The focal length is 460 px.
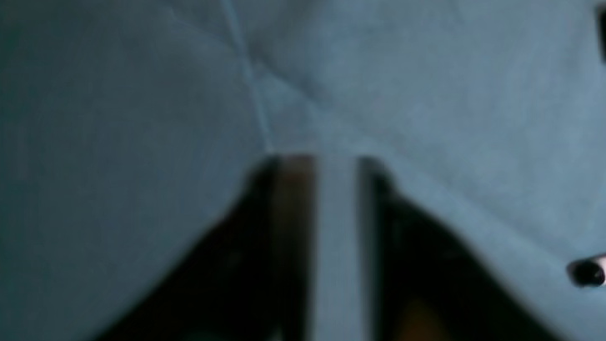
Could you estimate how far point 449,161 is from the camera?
0.261 m

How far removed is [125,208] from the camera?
0.195 meters

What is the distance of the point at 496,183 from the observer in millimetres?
272

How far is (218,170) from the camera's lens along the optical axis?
0.212m

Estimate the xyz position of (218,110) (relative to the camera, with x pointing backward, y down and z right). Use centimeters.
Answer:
(-21.4, -2.7, -3.8)

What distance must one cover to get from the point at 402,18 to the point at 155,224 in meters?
0.168

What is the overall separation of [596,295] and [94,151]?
1.056 feet

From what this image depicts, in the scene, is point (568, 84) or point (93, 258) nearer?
point (93, 258)

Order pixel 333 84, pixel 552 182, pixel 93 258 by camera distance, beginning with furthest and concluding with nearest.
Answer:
pixel 552 182, pixel 333 84, pixel 93 258

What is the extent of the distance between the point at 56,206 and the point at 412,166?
0.171 meters

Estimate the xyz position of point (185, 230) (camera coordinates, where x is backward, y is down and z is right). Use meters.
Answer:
(-0.204, 0.027, -0.051)

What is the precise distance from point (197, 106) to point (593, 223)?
272 mm

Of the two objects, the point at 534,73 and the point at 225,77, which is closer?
the point at 225,77

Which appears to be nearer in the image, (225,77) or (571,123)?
(225,77)

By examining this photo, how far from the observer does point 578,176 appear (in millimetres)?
299

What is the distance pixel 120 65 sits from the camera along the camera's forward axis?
0.657 ft

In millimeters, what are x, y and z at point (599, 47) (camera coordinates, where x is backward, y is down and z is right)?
(-315, -85, 207)

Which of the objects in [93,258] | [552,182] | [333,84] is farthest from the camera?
[552,182]

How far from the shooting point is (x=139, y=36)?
0.204 metres

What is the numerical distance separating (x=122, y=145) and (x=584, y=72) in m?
0.295

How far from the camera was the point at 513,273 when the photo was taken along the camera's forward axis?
0.273m

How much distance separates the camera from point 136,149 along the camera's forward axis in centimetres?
19.9

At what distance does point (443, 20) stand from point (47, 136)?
8.28 inches
